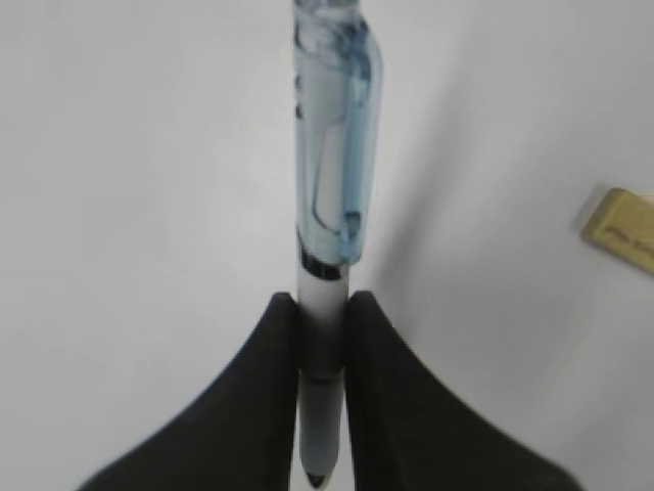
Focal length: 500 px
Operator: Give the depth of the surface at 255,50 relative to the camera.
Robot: The camera is 19.4 cm from the surface at 255,50.
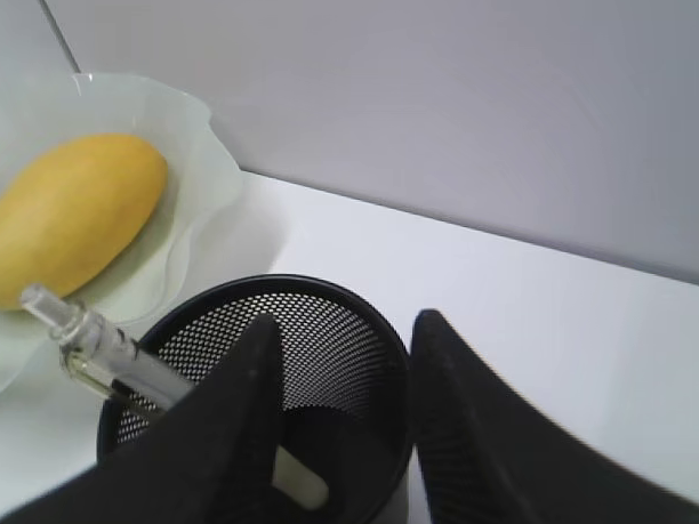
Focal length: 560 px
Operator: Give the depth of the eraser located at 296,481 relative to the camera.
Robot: The camera is 18.0 cm from the eraser located at 296,481.
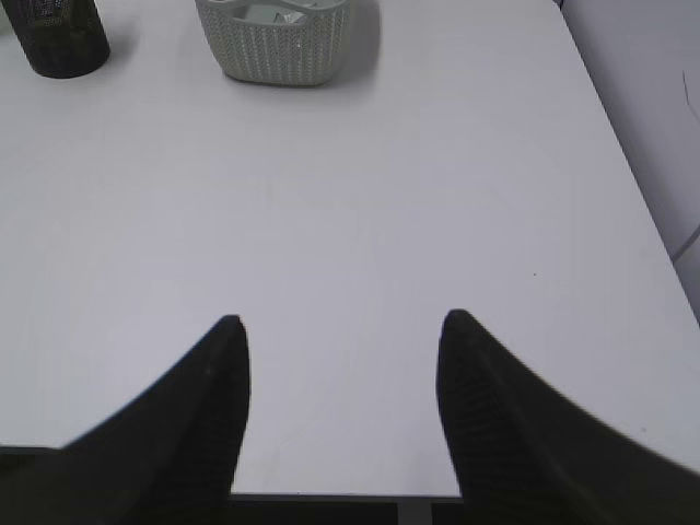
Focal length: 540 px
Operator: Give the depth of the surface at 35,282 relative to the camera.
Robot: The camera is 37.9 cm from the surface at 35,282.
